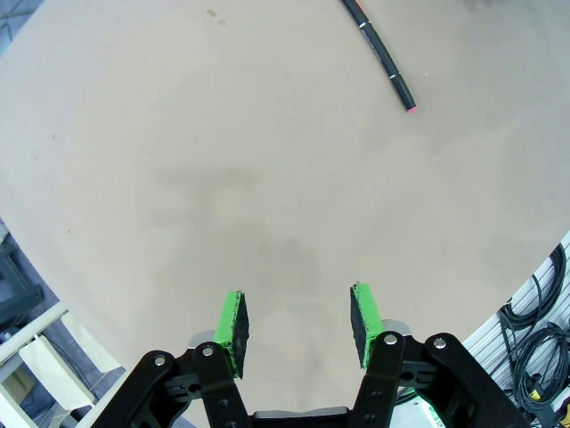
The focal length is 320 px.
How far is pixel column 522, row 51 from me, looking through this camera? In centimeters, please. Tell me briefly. Pixel column 522, row 51 appears at a camera distance of 24.5 centimeters.
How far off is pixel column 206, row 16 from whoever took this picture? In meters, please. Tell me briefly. Relative to the camera, pixel column 206, row 16 sits at a depth of 0.237 meters.
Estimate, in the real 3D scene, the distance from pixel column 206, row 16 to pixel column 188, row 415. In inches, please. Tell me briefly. Pixel column 206, row 16 and pixel column 188, row 415 sit about 16.9 inches from each other.
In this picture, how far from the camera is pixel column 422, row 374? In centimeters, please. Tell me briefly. In camera coordinates, pixel column 422, row 374 has a depth of 9.4 centimeters.
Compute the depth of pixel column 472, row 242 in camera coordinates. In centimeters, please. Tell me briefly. From where the picture was taken, pixel column 472, row 242 is about 29.0 centimeters away.
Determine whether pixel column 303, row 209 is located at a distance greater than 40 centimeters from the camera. no
